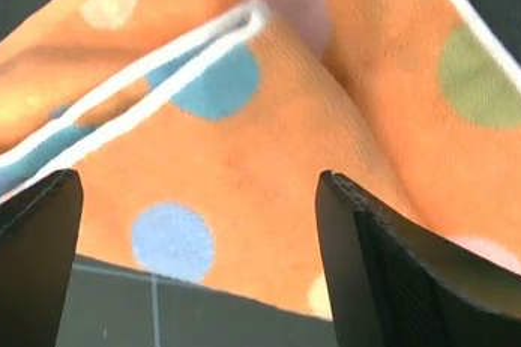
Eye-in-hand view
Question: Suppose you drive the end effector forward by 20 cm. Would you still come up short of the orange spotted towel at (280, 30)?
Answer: no

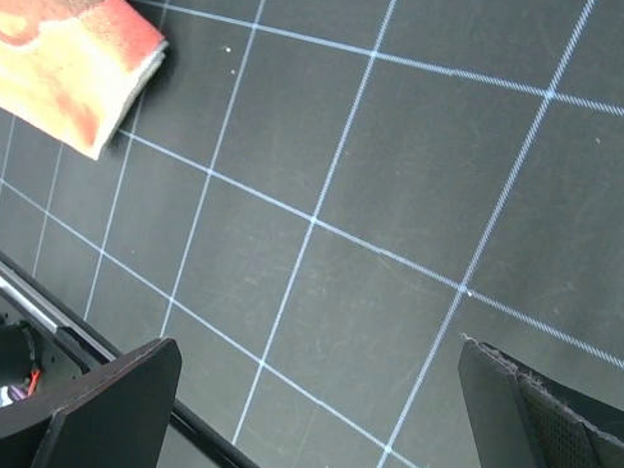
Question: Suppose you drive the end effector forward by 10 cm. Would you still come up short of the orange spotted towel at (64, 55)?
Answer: yes

